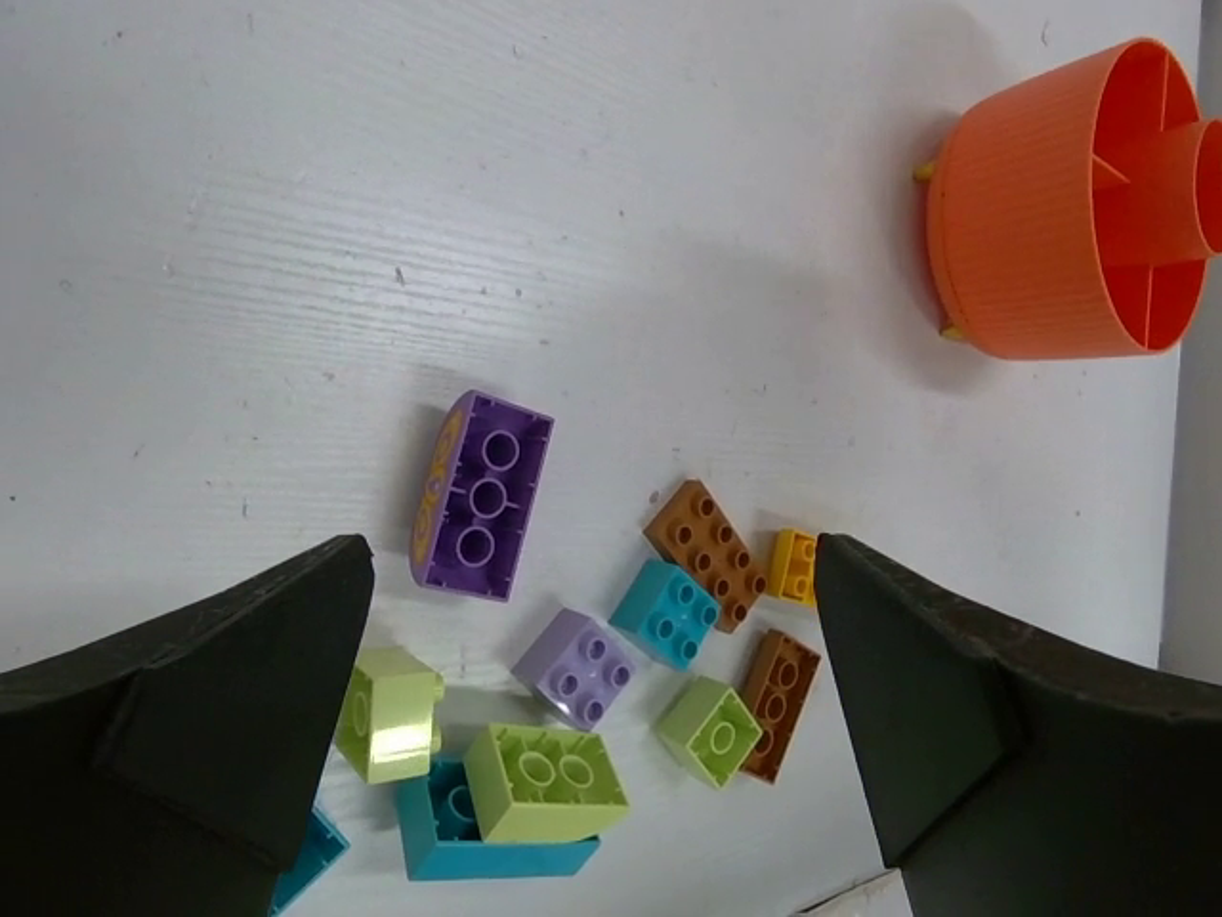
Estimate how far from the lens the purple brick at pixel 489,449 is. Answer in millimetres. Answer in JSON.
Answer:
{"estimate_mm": 251}
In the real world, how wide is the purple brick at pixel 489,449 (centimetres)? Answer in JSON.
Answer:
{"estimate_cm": 3.5}
